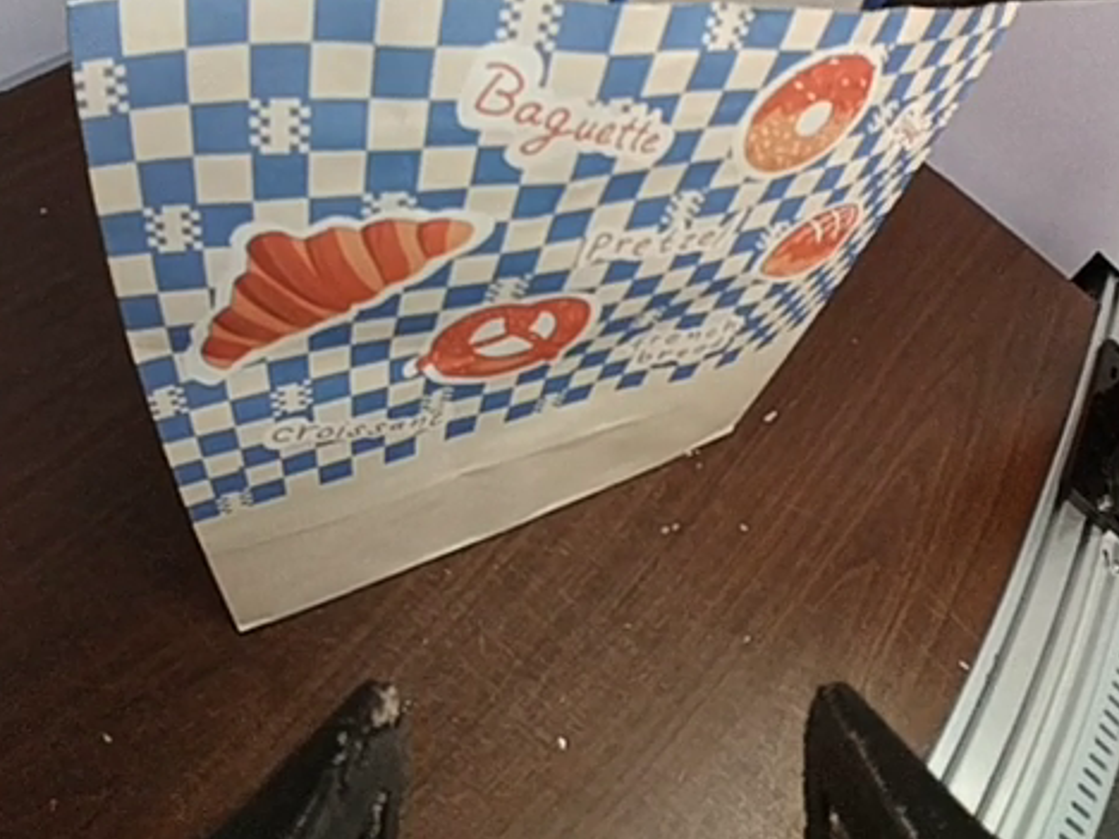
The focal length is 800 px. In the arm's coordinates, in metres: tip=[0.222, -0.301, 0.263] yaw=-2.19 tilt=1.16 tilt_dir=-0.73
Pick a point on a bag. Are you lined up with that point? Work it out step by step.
Bag: pixel (505, 249)
Where the gripper would land if lowered straight down: (444, 835)
Error right in the image ~ -0.016 m (measured parallel to the ground, though from here the point appears right of the landing spot)
Error up in the image ~ 0.120 m
Image right, in the arm's axes = (cos(yaw), sin(yaw)) = (cos(-2.19), sin(-2.19)) = (-0.580, -0.814)
Image up, in the arm's axes = (-sin(yaw), cos(yaw)) = (0.814, -0.580)
Move = error right * image right + error up * image up = -0.016 * (-0.580, -0.814) + 0.120 * (0.814, -0.580) = (0.107, -0.057) m
New position = tip + move = (0.222, -0.301) + (0.107, -0.057) = (0.329, -0.358) m
Distance to move = sqrt(0.107**2 + (-0.057)**2) = 0.121 m
Lined up (within 0.02 m)? 0.121 >= 0.02, so no
